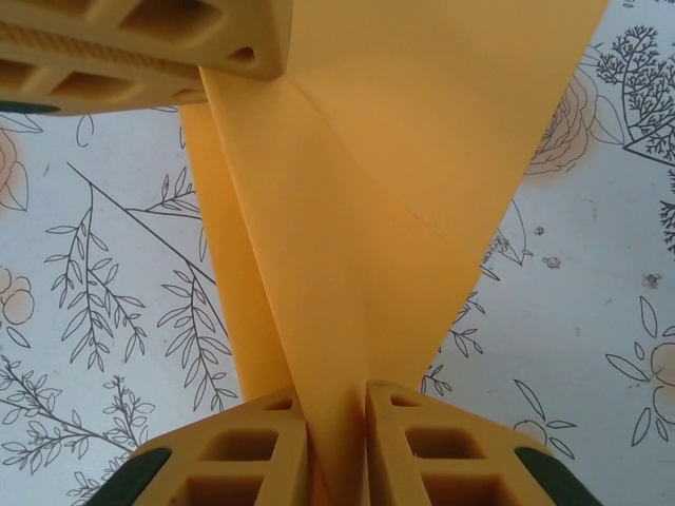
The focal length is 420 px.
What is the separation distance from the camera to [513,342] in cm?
10.8

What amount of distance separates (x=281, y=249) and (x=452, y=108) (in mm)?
65

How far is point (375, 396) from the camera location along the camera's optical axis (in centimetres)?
8.2

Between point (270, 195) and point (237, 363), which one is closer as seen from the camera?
point (270, 195)

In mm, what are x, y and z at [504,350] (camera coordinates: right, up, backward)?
(43, -26, -108)

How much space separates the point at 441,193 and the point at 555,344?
0.162 feet

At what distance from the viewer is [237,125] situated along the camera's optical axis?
2.73 inches

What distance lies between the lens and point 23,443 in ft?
0.357

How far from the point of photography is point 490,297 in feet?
0.363

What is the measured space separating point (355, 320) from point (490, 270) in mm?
41

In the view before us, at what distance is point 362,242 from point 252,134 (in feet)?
0.133

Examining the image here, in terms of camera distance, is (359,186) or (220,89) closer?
(220,89)

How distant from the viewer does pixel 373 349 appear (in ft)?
0.334

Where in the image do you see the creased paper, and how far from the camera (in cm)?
(401, 179), 10.6 cm

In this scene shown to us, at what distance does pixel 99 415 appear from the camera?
10.9 centimetres

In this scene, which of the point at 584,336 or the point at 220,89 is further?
the point at 584,336

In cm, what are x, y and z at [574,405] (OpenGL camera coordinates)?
(6.0, -3.9, -10.5)

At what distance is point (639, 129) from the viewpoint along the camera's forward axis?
0.385ft
